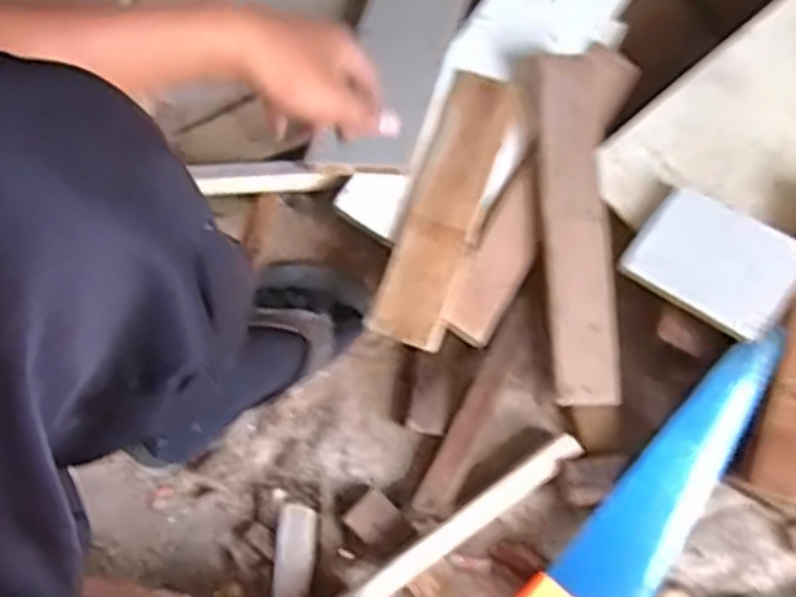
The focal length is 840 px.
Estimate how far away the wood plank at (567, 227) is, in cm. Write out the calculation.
Opposite edges: (574, 56), (571, 406)
True span ≈ 33.6 cm
Apparent span = sqrt((574 - 571)^2 + (406 - 56)^2) = 350 px
Distance from the camera = focal length * true span / apparent span = 840 * 33.6 / 350 = 80.6 cm
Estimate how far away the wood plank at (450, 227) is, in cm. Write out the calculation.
Opposite edges: (487, 78), (404, 344)
True span ≈ 26.6 cm
Apparent span = sqrt((487 - 404)^2 + (344 - 78)^2) = 279 px
Distance from the camera = focal length * true span / apparent span = 840 * 26.6 / 279 = 80.1 cm
